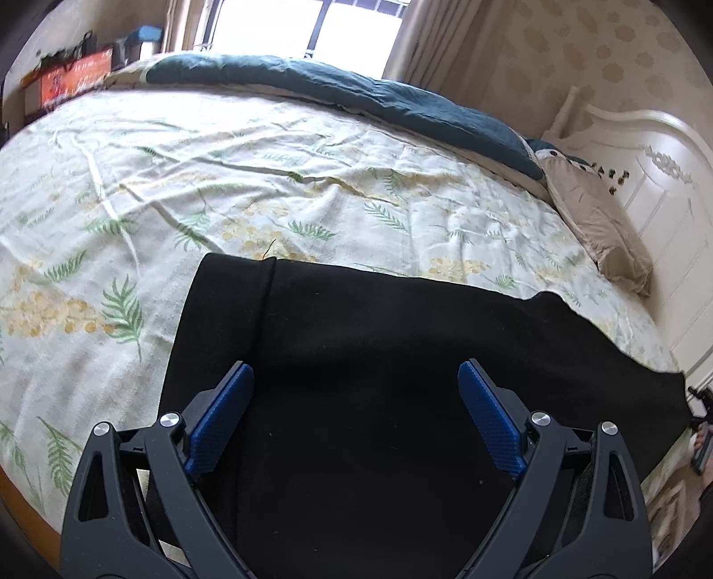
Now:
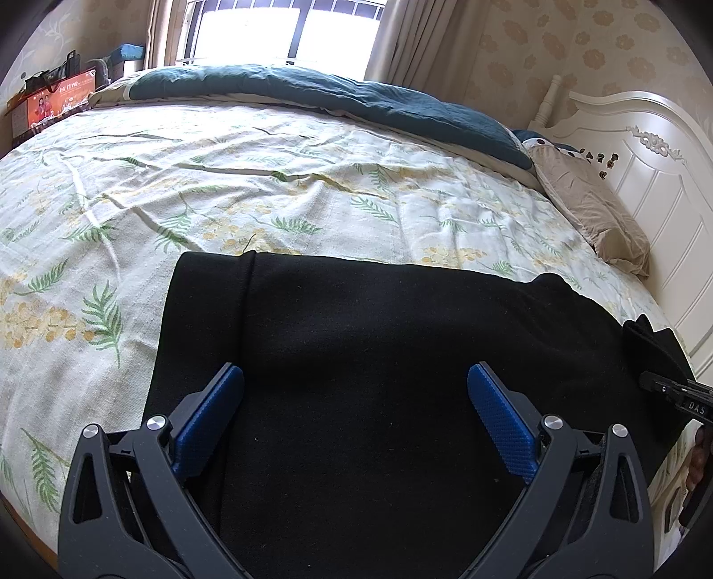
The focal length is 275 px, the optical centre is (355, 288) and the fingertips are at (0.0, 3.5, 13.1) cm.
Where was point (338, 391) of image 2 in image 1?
[348, 392]
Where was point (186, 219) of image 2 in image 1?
[205, 218]
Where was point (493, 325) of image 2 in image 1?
[491, 340]
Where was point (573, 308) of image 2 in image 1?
[568, 326]
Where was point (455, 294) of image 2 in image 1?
[457, 309]
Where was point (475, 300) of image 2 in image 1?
[476, 315]
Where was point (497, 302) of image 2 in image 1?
[495, 317]
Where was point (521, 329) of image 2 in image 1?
[517, 344]
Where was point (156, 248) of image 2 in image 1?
[175, 246]
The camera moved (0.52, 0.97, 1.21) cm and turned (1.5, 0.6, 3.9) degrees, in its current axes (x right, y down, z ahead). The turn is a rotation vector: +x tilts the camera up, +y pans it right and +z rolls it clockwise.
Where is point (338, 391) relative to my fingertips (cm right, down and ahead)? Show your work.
Match in image 1: (348, 392)
Lens distortion: small
With the camera's turn undone = (348, 392) rotated by (-1.5, -0.6, -3.9) degrees = (352, 401)
Parallax in x = 352 - 338 = 14 px
Pixels from centre = 352 - 355 = -3 px
Depth = (focal length * move right - pixels from centre * move ahead) / parallax = (275 * 0.52 - (-3) * 1.21) / 14 = (143 - (-3.63)) / 14 = 146.63 / 14 = 10.5 cm
Right of the camera ≈ -0.7 cm
Down from the camera ≈ 4.1 cm
Offset = (right, down, depth) - fingertips = (-0.7, 4.1, 10.5) - (0.0, 3.5, 13.1) = (-0.7, 0.6, -2.6) cm
Would the fingertips close on that exact spot? maybe
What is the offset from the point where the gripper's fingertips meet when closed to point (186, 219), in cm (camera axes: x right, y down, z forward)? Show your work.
Match in image 1: (205, 218)
Lens distortion: too large to triangulate
Depth by eye ≈ 17.2 cm
Right of the camera ≈ -12.6 cm
Down from the camera ≈ -5.1 cm
Offset = (right, down, depth) - fingertips = (-12.6, -5.1, 17.2) - (0.0, 3.5, 13.1) = (-12.6, -8.6, 4.1) cm
Would the fingertips close on that exact spot? no
